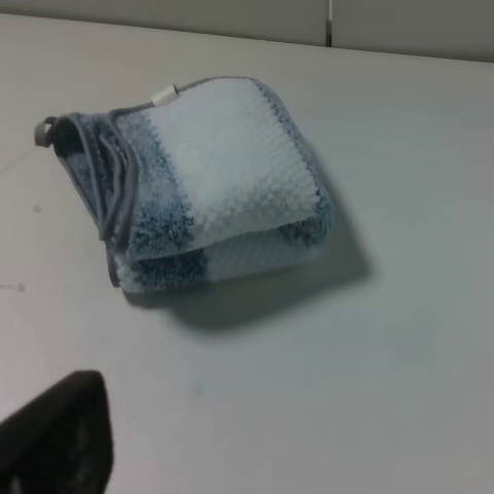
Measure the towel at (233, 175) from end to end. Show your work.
Physical size ≈ 16.3 cm
Edge pixels: (89, 211), (313, 156)
Size in pixels = √((313 - 89)² + (211 - 156)²) = 231 px
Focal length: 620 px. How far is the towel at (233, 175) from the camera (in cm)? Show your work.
Distance = focal length · physical size / size in pixels = 620 · 16.3 / 231 = 43.7 cm
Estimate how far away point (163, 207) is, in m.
0.401
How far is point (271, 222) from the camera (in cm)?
42.3
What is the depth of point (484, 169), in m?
0.556
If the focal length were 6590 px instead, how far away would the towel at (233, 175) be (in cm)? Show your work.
Distance = focal length · physical size / size in pixels = 6590 · 16.3 / 231 = 465.0 cm
